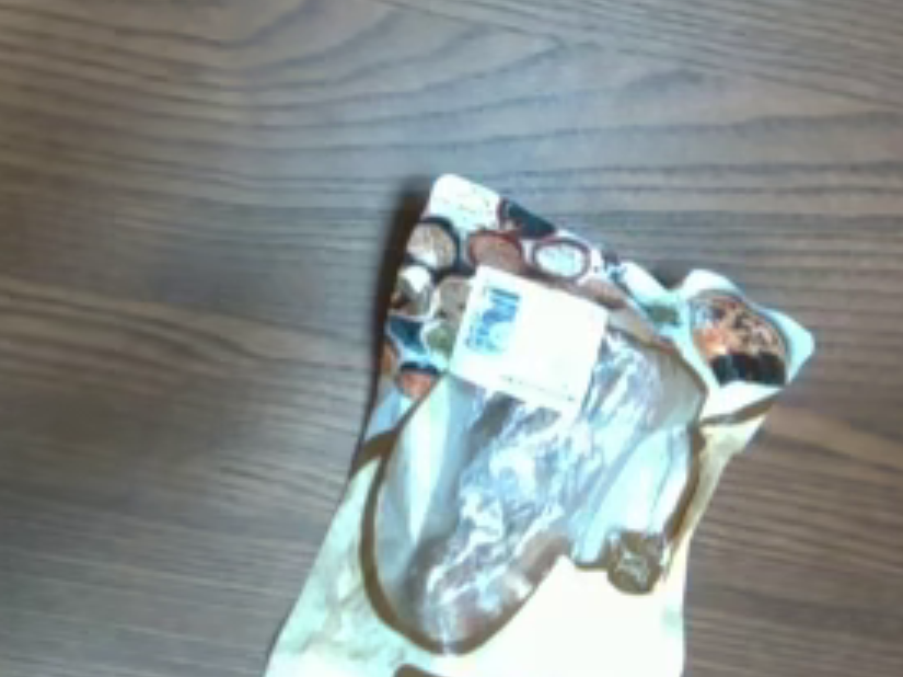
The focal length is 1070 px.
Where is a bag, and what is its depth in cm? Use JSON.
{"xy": [474, 668], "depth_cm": 37.5}
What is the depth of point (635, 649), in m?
0.40
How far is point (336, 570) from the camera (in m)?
0.40
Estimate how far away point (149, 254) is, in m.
0.39
